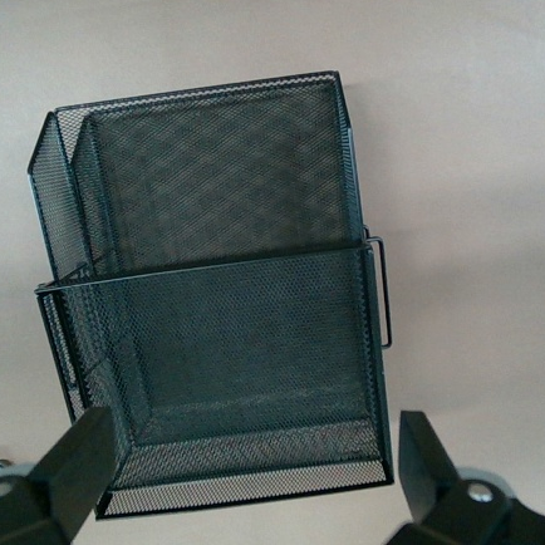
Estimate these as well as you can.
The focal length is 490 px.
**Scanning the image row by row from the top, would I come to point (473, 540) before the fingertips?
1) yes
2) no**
2

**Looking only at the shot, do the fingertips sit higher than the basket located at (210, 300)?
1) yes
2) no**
2

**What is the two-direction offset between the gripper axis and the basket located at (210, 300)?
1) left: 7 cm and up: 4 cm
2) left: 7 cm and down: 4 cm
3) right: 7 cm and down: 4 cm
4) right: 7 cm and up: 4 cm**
2

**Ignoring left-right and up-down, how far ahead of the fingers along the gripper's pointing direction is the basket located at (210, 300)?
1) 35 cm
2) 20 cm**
1

